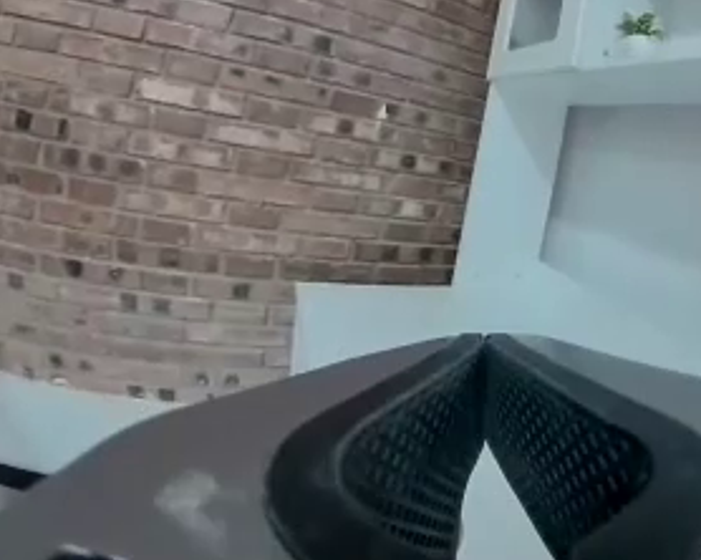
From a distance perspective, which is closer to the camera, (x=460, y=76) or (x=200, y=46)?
(x=200, y=46)

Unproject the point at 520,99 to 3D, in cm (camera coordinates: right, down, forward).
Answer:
(37.6, -40.0, 73.7)

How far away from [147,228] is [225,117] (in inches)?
11.50

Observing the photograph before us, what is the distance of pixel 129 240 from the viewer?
845mm

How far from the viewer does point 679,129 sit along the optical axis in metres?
0.523

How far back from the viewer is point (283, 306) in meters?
0.976

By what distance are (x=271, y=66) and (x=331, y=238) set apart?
411 mm

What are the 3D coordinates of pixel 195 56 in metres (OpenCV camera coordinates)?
(-0.348, -0.428, 0.716)

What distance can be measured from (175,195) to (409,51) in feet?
2.023

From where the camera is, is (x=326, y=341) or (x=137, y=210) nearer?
(x=326, y=341)

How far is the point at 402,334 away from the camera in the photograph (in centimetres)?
68.0

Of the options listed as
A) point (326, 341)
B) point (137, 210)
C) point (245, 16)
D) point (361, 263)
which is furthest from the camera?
point (361, 263)

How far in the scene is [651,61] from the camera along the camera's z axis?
33.2cm

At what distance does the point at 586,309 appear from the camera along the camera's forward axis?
0.763 m

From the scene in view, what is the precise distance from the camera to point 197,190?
2.724 feet

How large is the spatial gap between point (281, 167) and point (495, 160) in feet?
1.583

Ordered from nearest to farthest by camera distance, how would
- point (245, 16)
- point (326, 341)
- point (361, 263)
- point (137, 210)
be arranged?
point (326, 341) < point (245, 16) < point (137, 210) < point (361, 263)

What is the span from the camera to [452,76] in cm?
82.3

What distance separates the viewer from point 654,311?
0.647m

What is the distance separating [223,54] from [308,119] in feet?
0.755

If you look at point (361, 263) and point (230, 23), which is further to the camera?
point (361, 263)

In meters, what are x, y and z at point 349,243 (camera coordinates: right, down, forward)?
(-0.004, -0.086, 0.945)
